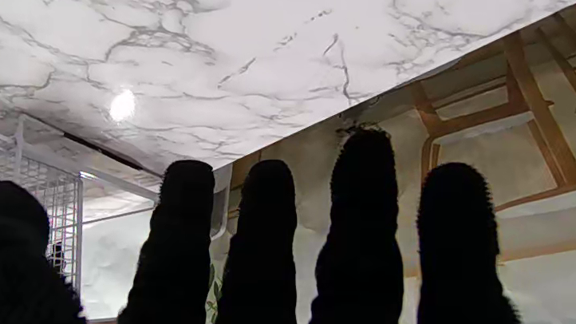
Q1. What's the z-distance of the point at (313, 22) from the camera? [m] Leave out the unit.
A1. 0.301

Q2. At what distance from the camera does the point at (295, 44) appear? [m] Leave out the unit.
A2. 0.323

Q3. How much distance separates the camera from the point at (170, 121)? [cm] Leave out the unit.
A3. 41.4

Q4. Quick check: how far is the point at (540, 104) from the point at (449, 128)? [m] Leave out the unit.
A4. 0.113

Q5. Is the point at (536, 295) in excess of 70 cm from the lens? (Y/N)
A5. N

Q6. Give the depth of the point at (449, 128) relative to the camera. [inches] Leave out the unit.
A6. 25.1

